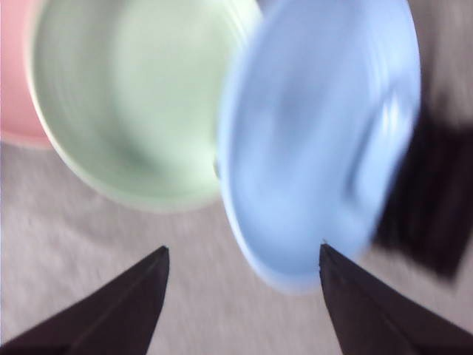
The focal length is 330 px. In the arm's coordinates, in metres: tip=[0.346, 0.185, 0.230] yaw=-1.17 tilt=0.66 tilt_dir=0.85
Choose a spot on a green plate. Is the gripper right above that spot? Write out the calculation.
Green plate: pixel (127, 73)
Spot straight below the gripper: (295, 253)
Error right in the picture ≈ -0.125 m
Error up in the picture ≈ 0.138 m
Picture right, in the arm's axes = (cos(yaw), sin(yaw)) = (cos(-1.17), sin(-1.17)) = (0.390, -0.921)
Picture up, in the arm's axes = (-sin(yaw), cos(yaw)) = (0.921, 0.390)
Move = error right × picture right + error up × picture up = -0.125 × (0.390, -0.921) + 0.138 × (0.921, 0.390) = (0.078, 0.169) m
Goal = tip + move = (0.346, 0.185) + (0.078, 0.169) = (0.424, 0.354) m
Distance to move = √(0.078² + 0.169²) = 0.186 m
Lined up (within 0.02 m)? 0.186 ≥ 0.02, so no
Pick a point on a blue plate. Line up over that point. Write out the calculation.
Blue plate: pixel (322, 94)
Spot straight below the gripper: (295, 253)
Error right in the picture ≈ 0.023 m
Error up in the picture ≈ 0.111 m
Picture right, in the arm's axes = (cos(yaw), sin(yaw)) = (cos(-1.17), sin(-1.17)) = (0.390, -0.921)
Picture up, in the arm's axes = (-sin(yaw), cos(yaw)) = (0.921, 0.390)
Move = error right × picture right + error up × picture up = 0.023 × (0.390, -0.921) + 0.111 × (0.921, 0.390) = (0.111, 0.022) m
Goal = tip + move = (0.346, 0.185) + (0.111, 0.022) = (0.457, 0.207) m
Distance to move = √(0.111² + 0.022²) = 0.113 m
Lined up before the move (within 0.02 m)? 0.113 ≥ 0.02, so no
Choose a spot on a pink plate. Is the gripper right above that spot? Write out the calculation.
Pink plate: pixel (15, 90)
Spot straight below the gripper: (295, 253)
Error right in the picture ≈ -0.252 m
Error up in the picture ≈ 0.145 m
Picture right, in the arm's axes = (cos(yaw), sin(yaw)) = (cos(-1.17), sin(-1.17)) = (0.390, -0.921)
Picture up, in the arm's axes = (-sin(yaw), cos(yaw)) = (0.921, 0.390)
Move = error right × picture right + error up × picture up = -0.252 × (0.390, -0.921) + 0.145 × (0.921, 0.390) = (0.035, 0.289) m
Goal = tip + move = (0.346, 0.185) + (0.035, 0.289) = (0.381, 0.474) m
Distance to move = √(0.035² + 0.289²) = 0.291 m
Lined up (within 0.02 m)? 0.291 ≥ 0.02, so no
